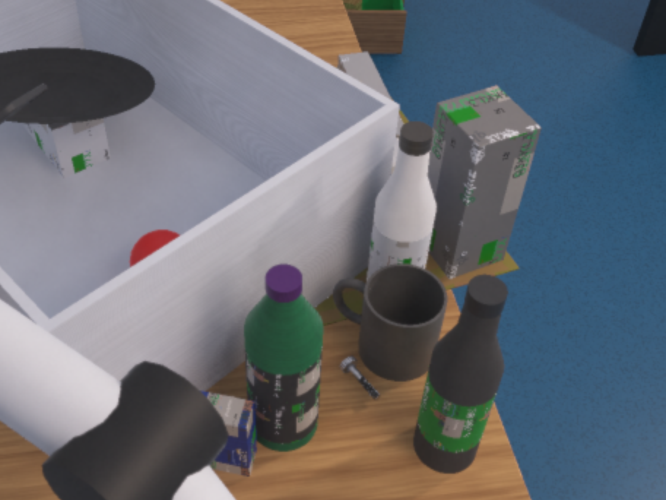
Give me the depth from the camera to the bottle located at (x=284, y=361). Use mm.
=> 684 millimetres
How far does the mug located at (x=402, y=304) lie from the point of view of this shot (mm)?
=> 885 millimetres
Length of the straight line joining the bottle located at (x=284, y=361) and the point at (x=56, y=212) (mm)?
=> 446 millimetres
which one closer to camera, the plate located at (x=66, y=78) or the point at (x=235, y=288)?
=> The point at (x=235, y=288)
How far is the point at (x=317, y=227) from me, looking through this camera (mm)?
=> 817 millimetres
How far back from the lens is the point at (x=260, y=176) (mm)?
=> 1045 millimetres
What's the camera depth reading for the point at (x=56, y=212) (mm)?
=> 986 millimetres
